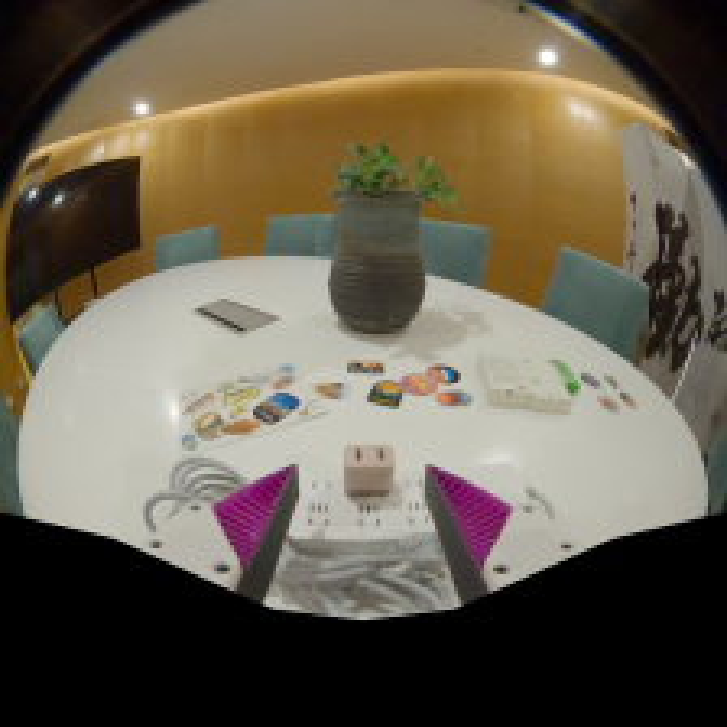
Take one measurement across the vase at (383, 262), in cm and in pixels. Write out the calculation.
Real size ≈ 16.6 cm
Edge pixels: (332, 262), (420, 262)
Apparent size = 420 - 332 = 88 px
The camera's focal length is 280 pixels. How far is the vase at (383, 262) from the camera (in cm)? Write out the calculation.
Distance from the camera = focal length * real size / apparent size = 280 * 16.6 / 88 = 52.8 cm
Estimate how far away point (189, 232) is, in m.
1.457
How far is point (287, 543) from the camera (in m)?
0.186
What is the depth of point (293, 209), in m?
2.653
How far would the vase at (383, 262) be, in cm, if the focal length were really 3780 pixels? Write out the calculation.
Distance from the camera = focal length * real size / apparent size = 3780 * 16.6 / 88 = 713.0 cm
